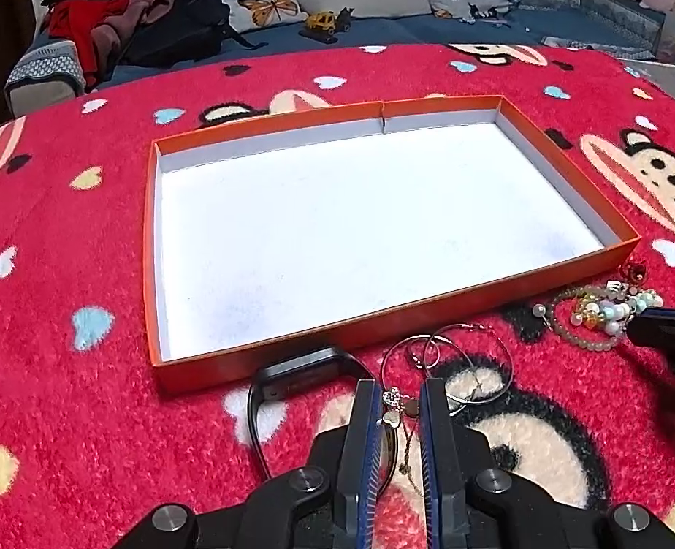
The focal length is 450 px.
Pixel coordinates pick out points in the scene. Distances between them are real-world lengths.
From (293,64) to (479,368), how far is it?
1.294 ft

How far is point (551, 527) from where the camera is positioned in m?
0.060

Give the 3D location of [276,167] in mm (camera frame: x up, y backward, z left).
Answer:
(80, -330, 47)

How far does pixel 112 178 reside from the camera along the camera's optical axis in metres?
0.335

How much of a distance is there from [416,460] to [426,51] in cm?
48.0

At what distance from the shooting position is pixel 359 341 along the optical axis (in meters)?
0.224

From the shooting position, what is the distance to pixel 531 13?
1752 mm

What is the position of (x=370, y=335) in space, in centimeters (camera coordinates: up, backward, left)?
(-3.1, -22.3, -1.6)

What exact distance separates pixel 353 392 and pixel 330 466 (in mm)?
131

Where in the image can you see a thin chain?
[394, 404]

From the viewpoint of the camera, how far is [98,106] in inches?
16.64

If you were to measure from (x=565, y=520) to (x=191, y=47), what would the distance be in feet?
4.816

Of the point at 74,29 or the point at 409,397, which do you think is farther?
the point at 74,29

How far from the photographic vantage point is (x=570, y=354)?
229 millimetres

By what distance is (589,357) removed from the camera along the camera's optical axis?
0.746 feet

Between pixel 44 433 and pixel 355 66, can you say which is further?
pixel 355 66

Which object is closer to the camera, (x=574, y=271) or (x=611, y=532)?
(x=611, y=532)

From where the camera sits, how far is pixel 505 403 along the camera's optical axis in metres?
0.211

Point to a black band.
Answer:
(302, 374)
